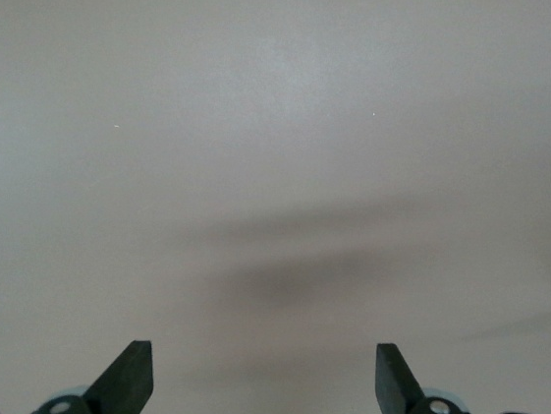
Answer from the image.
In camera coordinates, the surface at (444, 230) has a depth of 49.2 centimeters.
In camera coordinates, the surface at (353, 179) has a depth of 48.9 centimeters.
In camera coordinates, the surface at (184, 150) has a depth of 49.6 centimeters.
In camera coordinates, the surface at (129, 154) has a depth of 50.1 centimeters.
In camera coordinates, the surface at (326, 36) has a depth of 46.1 centimeters.
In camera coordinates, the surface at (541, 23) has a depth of 44.4 centimeters.
